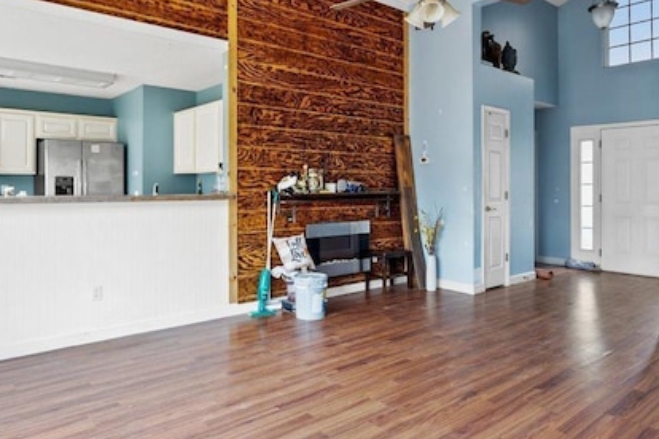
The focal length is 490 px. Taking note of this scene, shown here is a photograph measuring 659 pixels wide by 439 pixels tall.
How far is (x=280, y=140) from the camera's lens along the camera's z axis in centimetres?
488

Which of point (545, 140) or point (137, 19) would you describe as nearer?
point (137, 19)

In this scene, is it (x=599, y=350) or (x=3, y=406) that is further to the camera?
(x=599, y=350)

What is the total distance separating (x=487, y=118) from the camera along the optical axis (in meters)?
5.88

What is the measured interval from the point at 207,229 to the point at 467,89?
3.28m

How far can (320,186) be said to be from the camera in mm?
5091

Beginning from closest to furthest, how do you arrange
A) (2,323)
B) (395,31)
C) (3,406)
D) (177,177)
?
(3,406)
(2,323)
(395,31)
(177,177)

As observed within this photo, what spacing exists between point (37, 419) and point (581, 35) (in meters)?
8.36

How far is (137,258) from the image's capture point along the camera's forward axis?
3937mm

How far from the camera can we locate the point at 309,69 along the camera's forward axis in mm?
5143

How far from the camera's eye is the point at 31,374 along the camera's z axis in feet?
9.90

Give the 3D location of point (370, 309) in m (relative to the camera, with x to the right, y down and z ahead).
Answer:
(0.39, 0.87, 4.79)

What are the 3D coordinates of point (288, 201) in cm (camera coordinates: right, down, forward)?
(-41, -18, 495)

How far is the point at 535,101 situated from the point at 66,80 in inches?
259

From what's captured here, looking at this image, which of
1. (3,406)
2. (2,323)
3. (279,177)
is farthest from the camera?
(279,177)

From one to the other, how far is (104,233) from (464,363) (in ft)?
9.16

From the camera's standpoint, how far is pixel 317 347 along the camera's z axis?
359 cm

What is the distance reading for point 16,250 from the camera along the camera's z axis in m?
3.33

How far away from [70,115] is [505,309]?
6.37 m

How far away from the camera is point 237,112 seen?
4.52 m

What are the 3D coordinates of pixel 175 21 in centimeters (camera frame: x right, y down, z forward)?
(-131, -168, 417)

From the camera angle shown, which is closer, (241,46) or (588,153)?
(241,46)

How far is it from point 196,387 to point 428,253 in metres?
3.66
